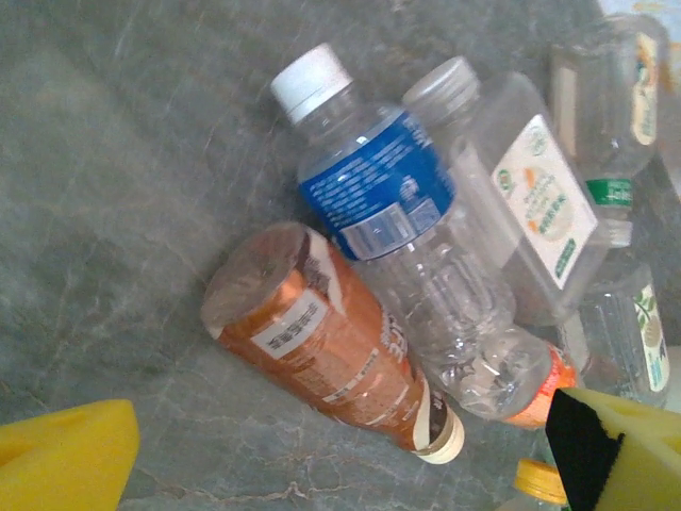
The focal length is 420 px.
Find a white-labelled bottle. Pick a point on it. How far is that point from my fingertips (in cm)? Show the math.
Where the fingertips would meet: at (340, 411), depth ≈ 9.4 cm
White-labelled bottle: at (543, 234), depth ≈ 24.1 cm
Ahead = object depth − fingertip depth = 24.1 − 9.4 = 14.7 cm
Right of the fingertips ≈ 11.9 cm
Down from the fingertips ≈ -4.7 cm
Distance = √(ahead² + right² + down²) = √(14.7² + 11.9² + (-4.7)²) = 19.5 cm
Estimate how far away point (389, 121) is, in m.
0.174
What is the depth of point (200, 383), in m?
0.192
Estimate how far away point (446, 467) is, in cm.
27.0
